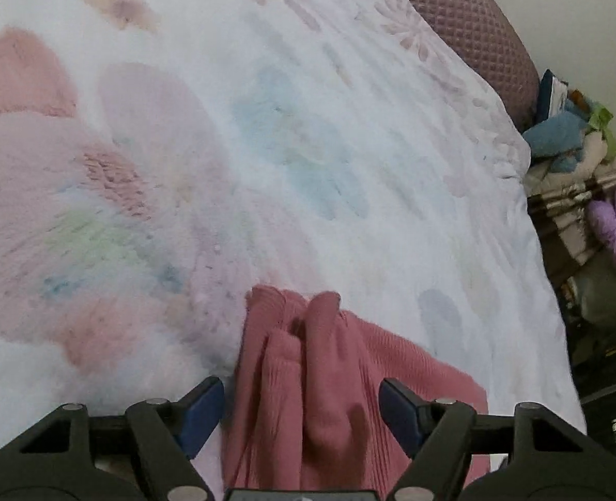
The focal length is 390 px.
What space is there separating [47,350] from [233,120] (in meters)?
0.197

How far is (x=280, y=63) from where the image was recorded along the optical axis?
14.33 inches

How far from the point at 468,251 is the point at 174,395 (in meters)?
0.502

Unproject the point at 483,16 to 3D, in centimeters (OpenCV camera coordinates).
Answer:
(82.6, -113.8, 145.4)

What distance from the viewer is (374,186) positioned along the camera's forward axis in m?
0.384

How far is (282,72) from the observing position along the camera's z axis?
35.7 centimetres

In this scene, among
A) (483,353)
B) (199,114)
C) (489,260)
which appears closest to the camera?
(199,114)

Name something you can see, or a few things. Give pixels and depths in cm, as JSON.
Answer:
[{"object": "flowered bedspread", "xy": [207, 165], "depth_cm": 19.2}, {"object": "pink garment", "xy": [326, 392], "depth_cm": 14.8}, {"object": "mauve pillow", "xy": [460, 25], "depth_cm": 146.2}]

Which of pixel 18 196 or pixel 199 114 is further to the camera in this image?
pixel 199 114

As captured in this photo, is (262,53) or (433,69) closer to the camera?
(262,53)

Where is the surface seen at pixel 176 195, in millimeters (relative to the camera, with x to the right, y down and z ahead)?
(-58, -26, 165)

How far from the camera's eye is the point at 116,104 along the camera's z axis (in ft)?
0.523

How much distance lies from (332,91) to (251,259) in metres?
0.313

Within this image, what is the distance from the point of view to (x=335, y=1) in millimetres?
861

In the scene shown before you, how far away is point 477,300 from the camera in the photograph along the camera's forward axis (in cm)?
47.0

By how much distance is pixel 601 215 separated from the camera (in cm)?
139.6

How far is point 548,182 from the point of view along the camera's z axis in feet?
5.439

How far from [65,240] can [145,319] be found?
4.2cm
